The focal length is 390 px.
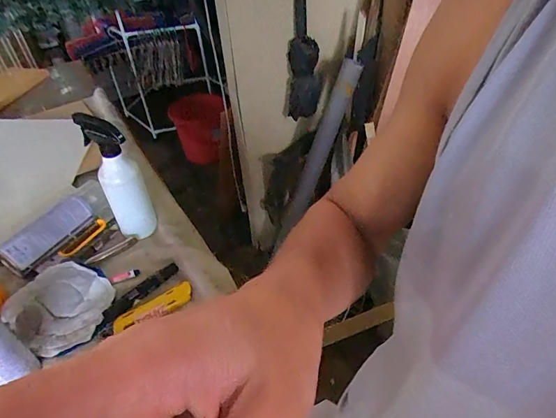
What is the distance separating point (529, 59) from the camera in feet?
0.58

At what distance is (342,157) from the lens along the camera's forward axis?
1.25 meters

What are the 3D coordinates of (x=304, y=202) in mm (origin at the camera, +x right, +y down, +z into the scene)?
(93, -23, 1377)

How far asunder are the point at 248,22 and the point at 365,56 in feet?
1.14

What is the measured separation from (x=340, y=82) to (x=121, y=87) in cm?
179.3

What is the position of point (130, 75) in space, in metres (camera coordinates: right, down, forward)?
(-0.910, -0.822, 2.411)

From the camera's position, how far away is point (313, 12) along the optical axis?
112.9 centimetres

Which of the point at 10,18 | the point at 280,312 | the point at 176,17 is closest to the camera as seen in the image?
the point at 280,312

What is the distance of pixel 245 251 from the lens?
1.95m

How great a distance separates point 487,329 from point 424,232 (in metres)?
0.07

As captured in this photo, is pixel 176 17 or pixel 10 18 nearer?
pixel 10 18

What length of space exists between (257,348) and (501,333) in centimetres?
13.2

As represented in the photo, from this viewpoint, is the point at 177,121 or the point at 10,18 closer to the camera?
the point at 10,18

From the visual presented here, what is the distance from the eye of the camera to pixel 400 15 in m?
1.10

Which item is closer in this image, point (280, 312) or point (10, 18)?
point (280, 312)

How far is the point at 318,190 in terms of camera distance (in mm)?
1340

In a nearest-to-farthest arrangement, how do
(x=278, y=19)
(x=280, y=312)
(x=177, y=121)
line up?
(x=280, y=312) < (x=278, y=19) < (x=177, y=121)

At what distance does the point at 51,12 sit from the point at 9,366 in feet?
5.42

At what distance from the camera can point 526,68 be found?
177mm

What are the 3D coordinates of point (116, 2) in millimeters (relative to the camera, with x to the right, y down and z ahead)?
(-759, -971, 1846)

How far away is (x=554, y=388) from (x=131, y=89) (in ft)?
9.08

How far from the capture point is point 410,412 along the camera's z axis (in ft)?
0.83

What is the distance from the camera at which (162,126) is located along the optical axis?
2492 mm
